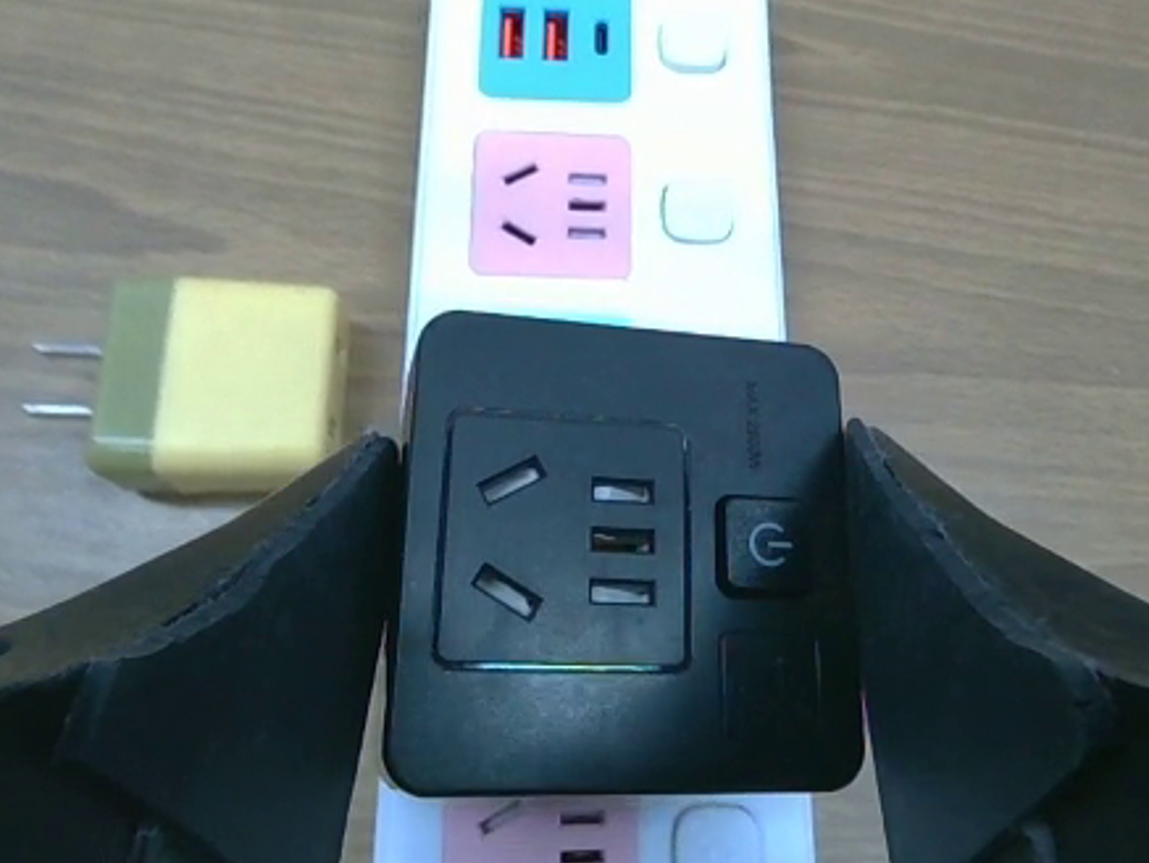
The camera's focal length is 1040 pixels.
Suppose the image is rotated 180 degrees. Which of the black square plug adapter or the white plastic power strip would end up nearer the bottom edge? -> the white plastic power strip
In the camera's image, would moving the yellow plug straight to the right head it toward the black square plug adapter? -> yes
Suppose the yellow plug is pushed on its left side, camera view. Does it slide toward the white plastic power strip? -> yes
Would the white plastic power strip have a smaller row number than the black square plug adapter in an image array where row 0 is the top? -> yes
Someone ordered these by distance from the lens, farthest first: the black square plug adapter, then the white plastic power strip. Is that correct or wrong? -> wrong
Leaving out the nearer of the black square plug adapter and the yellow plug to the camera, is the black square plug adapter the one left? -> no
